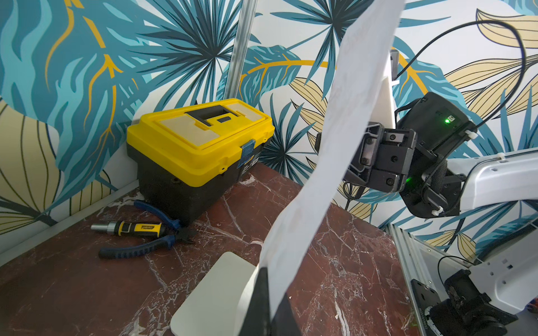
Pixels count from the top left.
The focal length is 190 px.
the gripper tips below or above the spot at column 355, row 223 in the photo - Below.
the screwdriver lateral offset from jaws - 26.6 centimetres left.
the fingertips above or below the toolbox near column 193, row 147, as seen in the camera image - Below.
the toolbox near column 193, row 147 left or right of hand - Left.
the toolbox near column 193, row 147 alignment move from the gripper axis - 13.1 centimetres left, 3.2 centimetres down.
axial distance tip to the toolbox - 24.7 centimetres.
